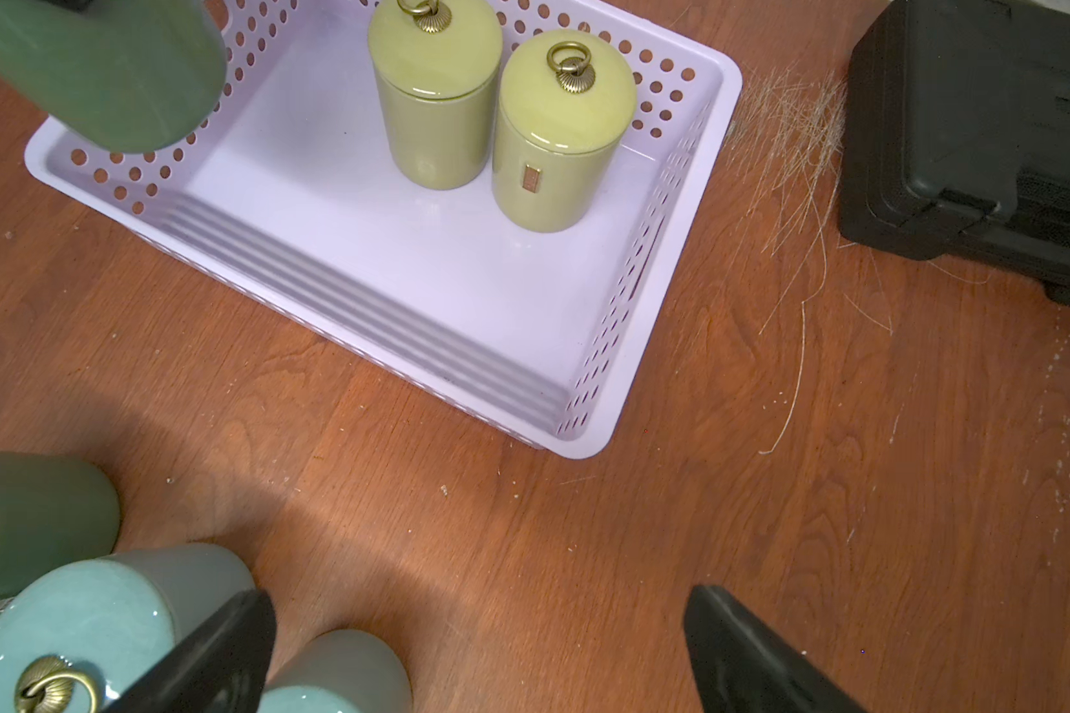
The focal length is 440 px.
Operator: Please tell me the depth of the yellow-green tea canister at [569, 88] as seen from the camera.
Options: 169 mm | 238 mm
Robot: 238 mm
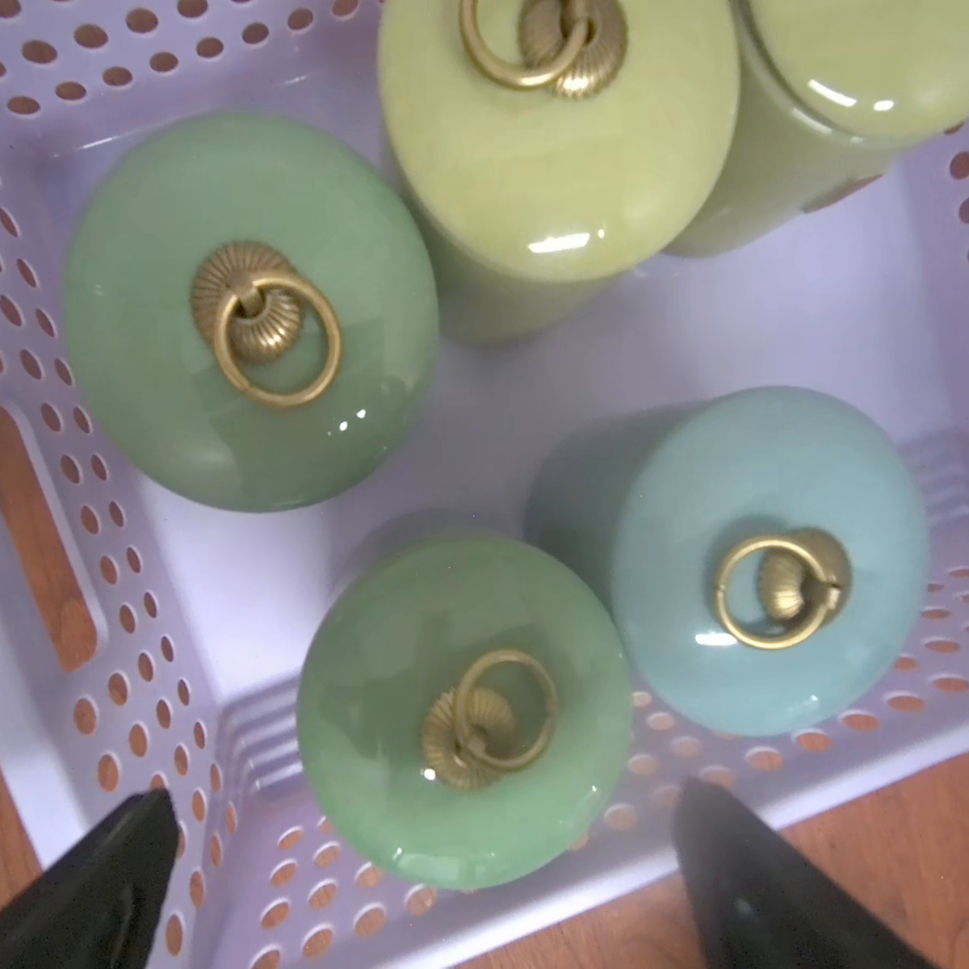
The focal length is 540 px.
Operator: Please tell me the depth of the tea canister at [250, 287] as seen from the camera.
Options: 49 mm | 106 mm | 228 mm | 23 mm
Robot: 106 mm
